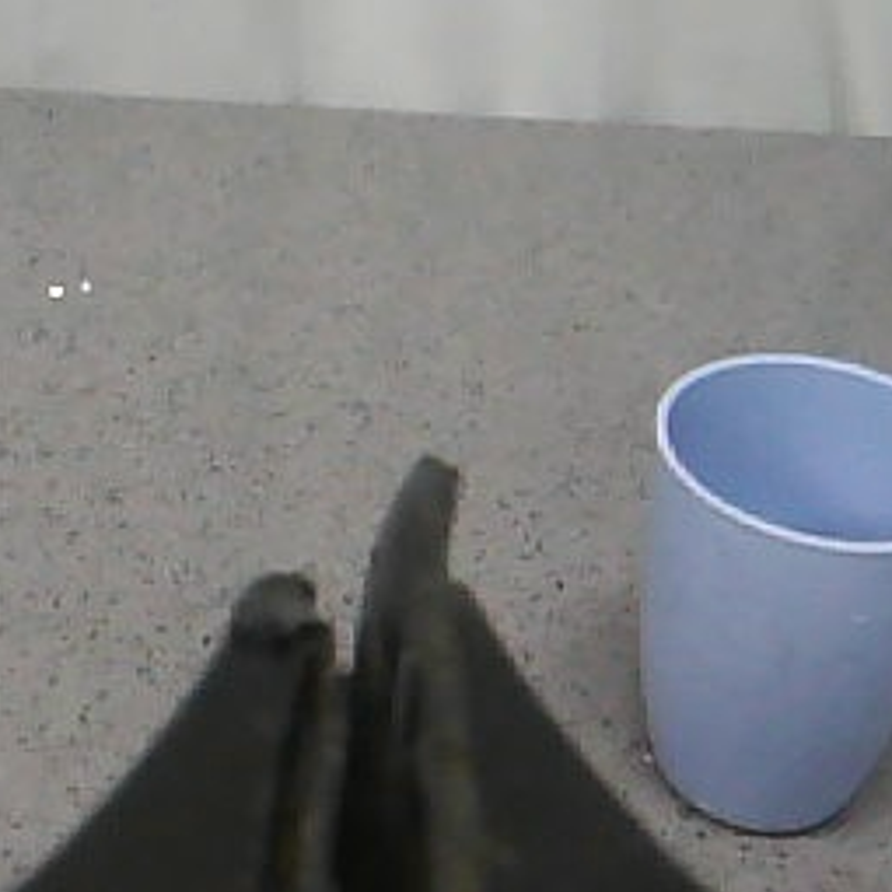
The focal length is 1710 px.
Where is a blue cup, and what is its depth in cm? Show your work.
Location: (820, 508)
Edge pixels: (790, 830), (836, 360)
Apparent span = √((836 − 790)² + (830 − 360)²) = 472 px
Actual span ≈ 11.9 cm
Distance = focal length × actual span ÷ apparent span = 1710 × 11.9 ÷ 472 = 43.1 cm
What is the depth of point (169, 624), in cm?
49.8
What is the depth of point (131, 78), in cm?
80.4
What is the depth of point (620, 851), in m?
0.08
